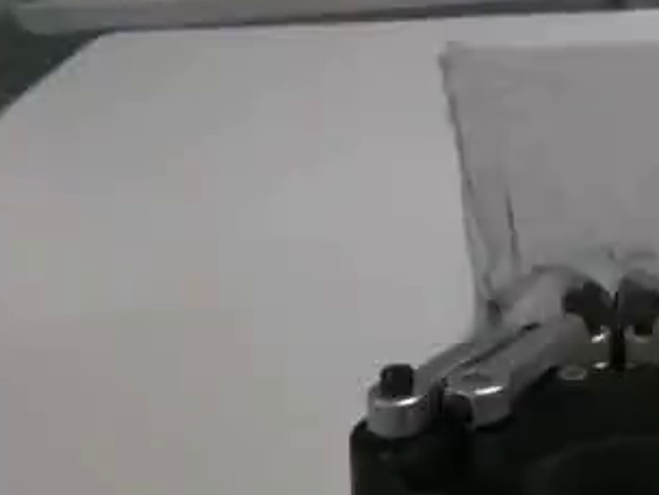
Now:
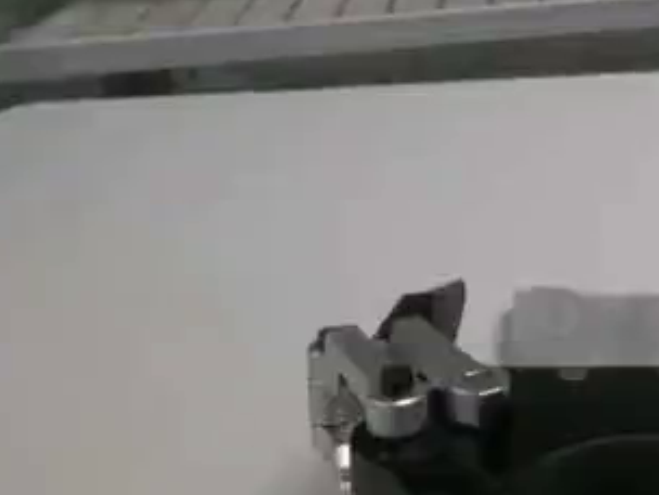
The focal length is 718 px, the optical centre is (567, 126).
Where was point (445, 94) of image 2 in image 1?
[412, 26]
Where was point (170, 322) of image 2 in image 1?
[274, 129]
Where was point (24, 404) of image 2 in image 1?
[211, 159]
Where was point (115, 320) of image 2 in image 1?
[243, 129]
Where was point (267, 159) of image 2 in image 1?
[303, 60]
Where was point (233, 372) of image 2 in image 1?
[318, 146]
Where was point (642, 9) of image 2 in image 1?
out of view
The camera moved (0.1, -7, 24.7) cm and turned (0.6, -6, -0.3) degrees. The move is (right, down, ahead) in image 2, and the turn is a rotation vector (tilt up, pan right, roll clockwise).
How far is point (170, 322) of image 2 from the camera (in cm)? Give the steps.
In image 1: (274, 129)
Lens distortion: small
Corrected for the turn = (274, 129) rotated by (-0.6, 6, 0.3) degrees = (358, 135)
Parallax in x = 358 - 170 = 188 px
Pixels from centre = 358 - 567 = -209 px
Depth = (focal length * move right - pixels from centre * move ahead) / parallax = (718 * 0.1 - (-209) * 24.7) / 188 = (71.8 - (-5162.3)) / 188 = 5234.1 / 188 = 27.8 cm
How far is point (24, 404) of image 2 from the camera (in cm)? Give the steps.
In image 1: (211, 159)
Lens distortion: too large to triangulate
Depth by eye ≈ 24.1 cm
